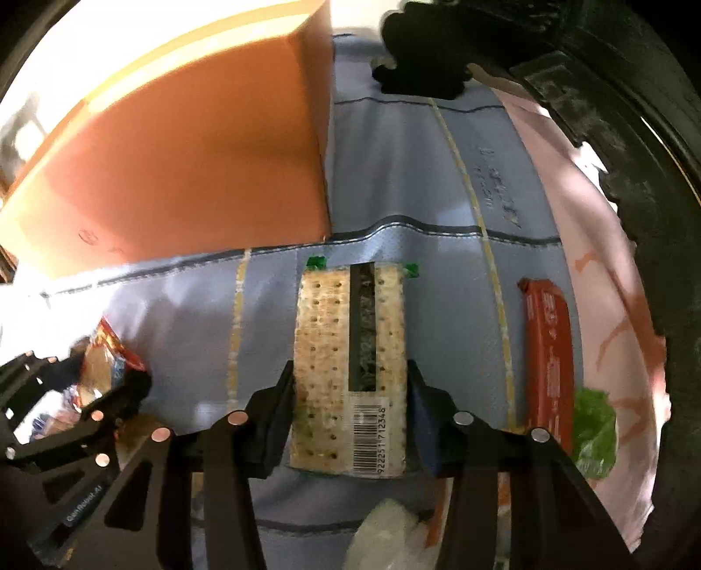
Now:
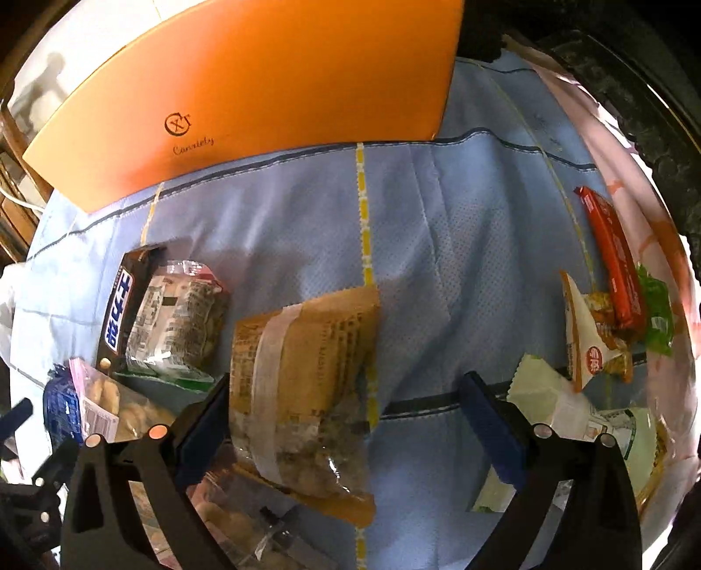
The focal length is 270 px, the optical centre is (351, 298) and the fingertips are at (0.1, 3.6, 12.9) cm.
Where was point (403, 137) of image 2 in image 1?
[292, 241]
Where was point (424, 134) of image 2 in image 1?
[318, 237]
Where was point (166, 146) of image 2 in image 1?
[87, 249]
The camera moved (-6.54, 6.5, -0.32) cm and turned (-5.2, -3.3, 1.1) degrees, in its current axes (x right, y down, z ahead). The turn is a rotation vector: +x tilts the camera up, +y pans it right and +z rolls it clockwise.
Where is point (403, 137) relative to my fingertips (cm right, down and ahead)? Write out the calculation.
In image 1: (292, 241)
Lens distortion: too large to triangulate
Estimated depth ~ 16.2 cm
Right of the camera ~ 3.6 cm
Down from the camera ~ -11.2 cm
From the fingertips = (right, down, depth) - fingertips = (3.6, -11.2, 16.2) - (0.1, 3.6, 12.9) = (3.5, -14.8, 3.3) cm
Between the fingers? no
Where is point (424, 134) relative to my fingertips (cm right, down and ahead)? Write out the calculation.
In image 1: (318, 237)
Lens distortion: too large to triangulate
Estimated depth ~ 15.8 cm
Right of the camera ~ 5.1 cm
Down from the camera ~ -11.4 cm
From the fingertips = (right, down, depth) - fingertips = (5.1, -11.4, 15.8) - (0.1, 3.6, 12.9) = (5.0, -15.0, 2.9) cm
Between the fingers? no
